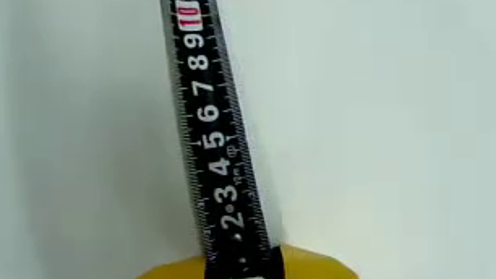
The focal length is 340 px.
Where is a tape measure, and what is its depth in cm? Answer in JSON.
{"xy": [213, 133], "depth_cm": 12.2}
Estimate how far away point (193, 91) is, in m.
0.125
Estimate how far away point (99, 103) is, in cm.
13.9
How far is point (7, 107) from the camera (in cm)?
14.1
